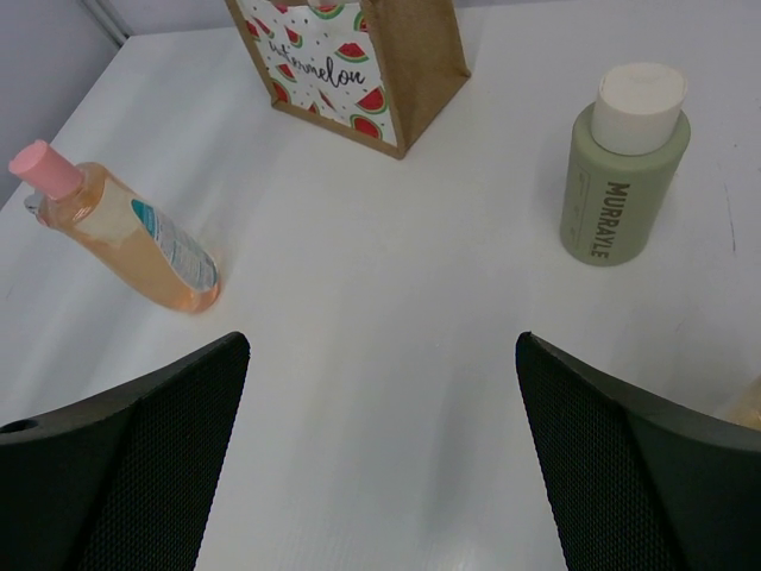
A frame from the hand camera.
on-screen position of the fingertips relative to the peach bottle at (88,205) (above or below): Below
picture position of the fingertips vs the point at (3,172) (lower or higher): Lower
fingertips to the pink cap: 12.2 inches
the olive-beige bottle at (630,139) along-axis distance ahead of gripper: 6.4 inches
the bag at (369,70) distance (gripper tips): 14.0 inches
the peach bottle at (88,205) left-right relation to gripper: Left
